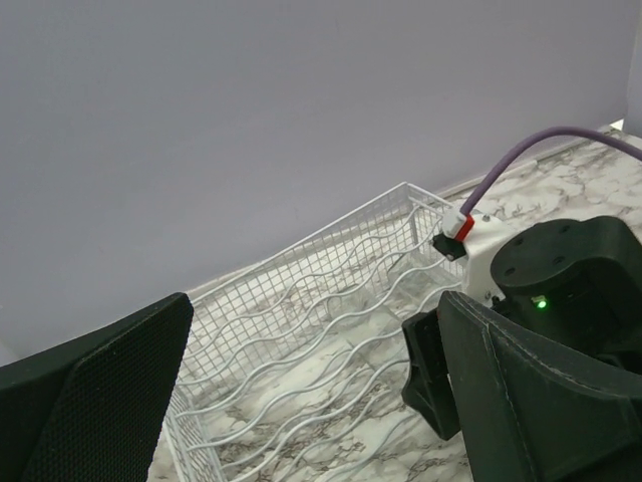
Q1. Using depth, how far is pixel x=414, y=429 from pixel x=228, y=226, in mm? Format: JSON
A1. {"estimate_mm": 426}

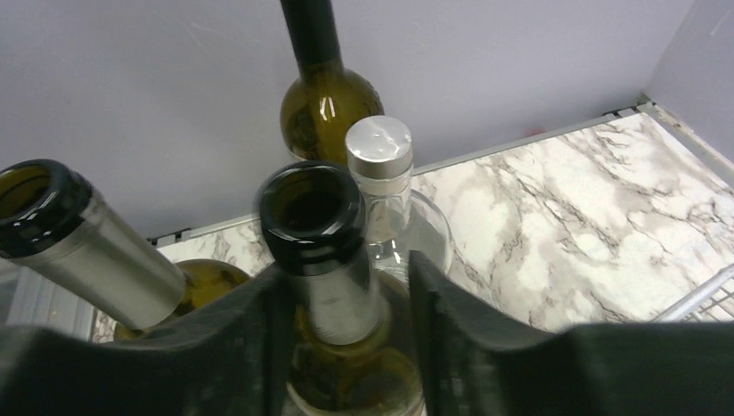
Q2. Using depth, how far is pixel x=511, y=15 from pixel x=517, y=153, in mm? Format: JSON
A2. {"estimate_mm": 161}

